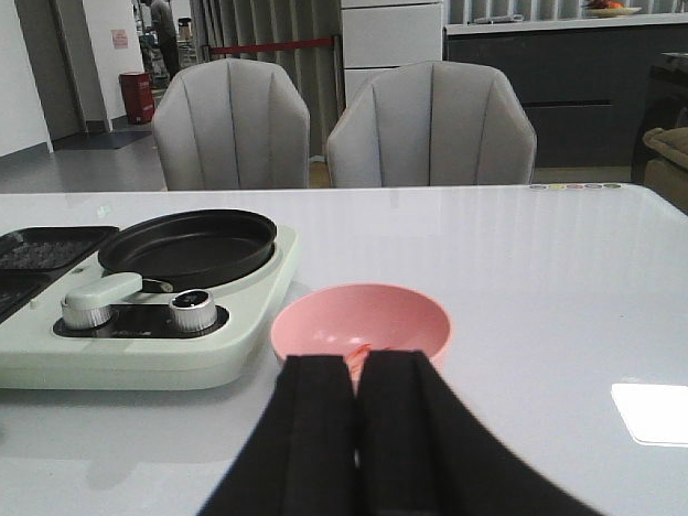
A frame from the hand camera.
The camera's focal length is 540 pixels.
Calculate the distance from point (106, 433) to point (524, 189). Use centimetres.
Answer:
69.9 cm.
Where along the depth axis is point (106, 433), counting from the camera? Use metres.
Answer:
0.395 m.
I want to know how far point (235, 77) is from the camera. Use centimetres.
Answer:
177.7 cm.
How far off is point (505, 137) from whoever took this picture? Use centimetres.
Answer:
121.5 cm.
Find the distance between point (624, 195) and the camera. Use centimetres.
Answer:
80.8 cm.
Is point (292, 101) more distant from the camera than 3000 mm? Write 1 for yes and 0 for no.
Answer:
0
